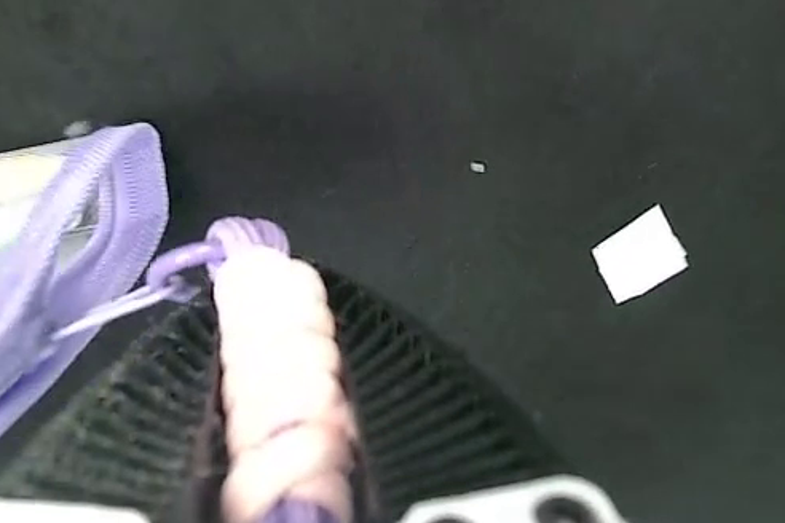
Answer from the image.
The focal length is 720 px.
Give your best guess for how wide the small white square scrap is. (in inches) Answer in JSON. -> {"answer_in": 1.0}
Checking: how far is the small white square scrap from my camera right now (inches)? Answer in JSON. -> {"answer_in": 8.8}
